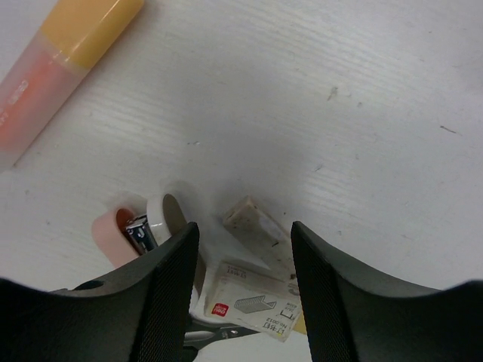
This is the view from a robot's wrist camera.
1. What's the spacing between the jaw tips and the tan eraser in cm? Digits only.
0.9
